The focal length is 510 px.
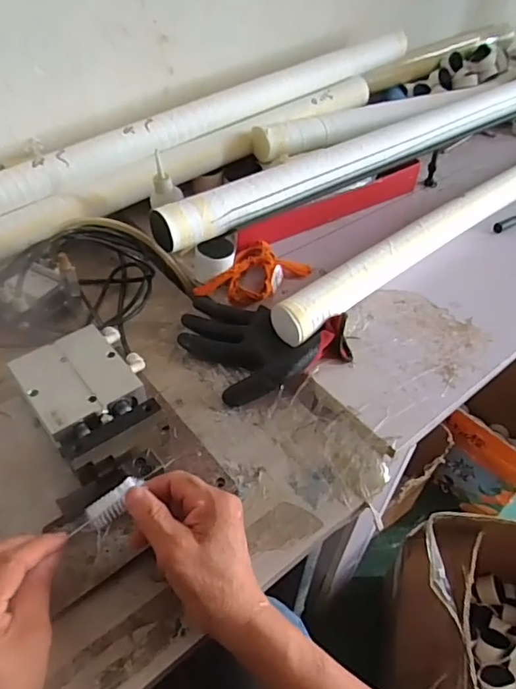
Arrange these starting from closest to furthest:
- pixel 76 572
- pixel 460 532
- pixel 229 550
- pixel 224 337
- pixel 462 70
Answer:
pixel 229 550 → pixel 76 572 → pixel 224 337 → pixel 460 532 → pixel 462 70

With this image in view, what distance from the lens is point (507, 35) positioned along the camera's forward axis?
122.5 centimetres

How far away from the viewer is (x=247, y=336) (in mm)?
591

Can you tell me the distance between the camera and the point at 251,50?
2.844 ft

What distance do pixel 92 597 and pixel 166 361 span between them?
0.854 feet

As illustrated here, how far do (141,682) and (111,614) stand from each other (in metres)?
0.056

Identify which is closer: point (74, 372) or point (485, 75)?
point (74, 372)

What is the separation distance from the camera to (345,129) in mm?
807

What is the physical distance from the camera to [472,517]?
85.2cm

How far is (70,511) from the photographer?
1.449 ft

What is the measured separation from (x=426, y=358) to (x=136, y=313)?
35.1 centimetres

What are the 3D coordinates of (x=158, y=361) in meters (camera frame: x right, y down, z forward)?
(-0.116, 0.020, 0.599)

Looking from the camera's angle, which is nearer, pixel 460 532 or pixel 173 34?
pixel 173 34

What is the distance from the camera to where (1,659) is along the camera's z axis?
32.4 cm

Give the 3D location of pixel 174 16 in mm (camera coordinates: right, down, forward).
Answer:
(-120, -472, 738)

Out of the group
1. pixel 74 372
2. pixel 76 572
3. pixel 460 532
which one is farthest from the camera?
pixel 460 532

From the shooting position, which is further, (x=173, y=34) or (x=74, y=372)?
(x=173, y=34)

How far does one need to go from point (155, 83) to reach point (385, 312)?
0.495 metres

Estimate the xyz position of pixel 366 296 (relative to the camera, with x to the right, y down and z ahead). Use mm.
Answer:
(135, -60, 641)

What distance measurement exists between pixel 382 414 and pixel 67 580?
0.329m

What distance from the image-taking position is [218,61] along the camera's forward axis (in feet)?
2.744

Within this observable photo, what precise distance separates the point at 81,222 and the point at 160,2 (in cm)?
36.3

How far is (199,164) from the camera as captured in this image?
749mm
